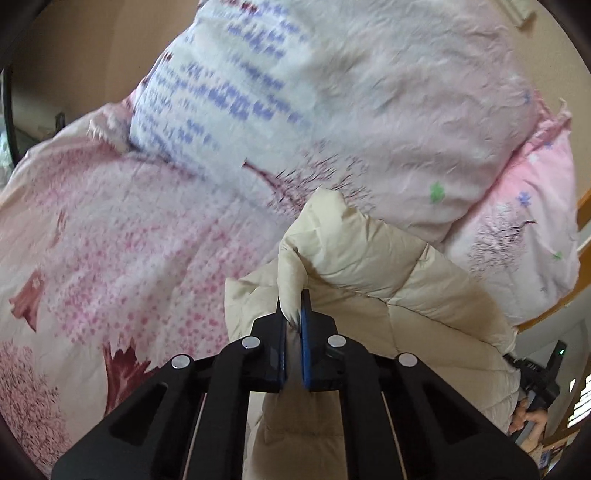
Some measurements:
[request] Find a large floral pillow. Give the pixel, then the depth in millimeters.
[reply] (351, 96), 141 millimetres
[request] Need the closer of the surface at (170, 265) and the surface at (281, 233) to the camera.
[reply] The surface at (170, 265) is in front.
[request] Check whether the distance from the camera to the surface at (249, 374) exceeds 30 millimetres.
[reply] yes
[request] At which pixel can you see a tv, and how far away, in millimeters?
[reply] I can't spot any tv.
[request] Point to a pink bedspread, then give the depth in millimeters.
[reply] (122, 236), 140 millimetres
